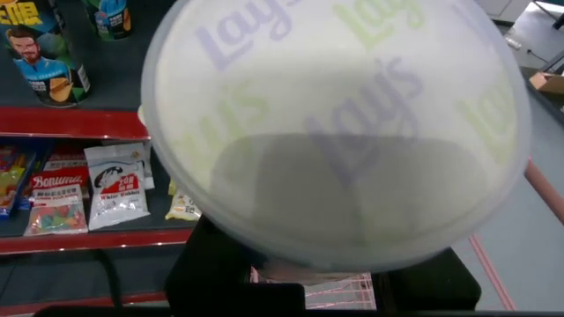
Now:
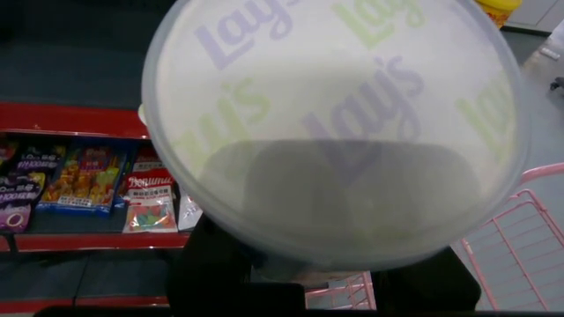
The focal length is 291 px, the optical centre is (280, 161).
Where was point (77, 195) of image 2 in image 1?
out of view
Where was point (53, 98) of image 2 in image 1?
out of view
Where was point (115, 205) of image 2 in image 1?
[18, 207]
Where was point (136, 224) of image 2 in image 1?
[39, 226]
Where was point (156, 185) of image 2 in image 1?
[64, 184]
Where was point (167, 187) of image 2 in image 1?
[76, 187]
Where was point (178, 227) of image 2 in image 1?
[88, 228]
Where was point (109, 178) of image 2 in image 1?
[13, 178]
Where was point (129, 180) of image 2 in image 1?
[34, 180]
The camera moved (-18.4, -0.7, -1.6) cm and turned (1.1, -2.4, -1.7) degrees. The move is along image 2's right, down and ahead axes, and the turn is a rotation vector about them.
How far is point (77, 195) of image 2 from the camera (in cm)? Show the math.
Match in image 1: out of view, so can't triangulate
Estimated depth ≈ 72.3 cm
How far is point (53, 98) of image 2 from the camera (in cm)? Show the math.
Match in image 1: out of view, so can't triangulate
Estimated depth ≈ 40.3 cm
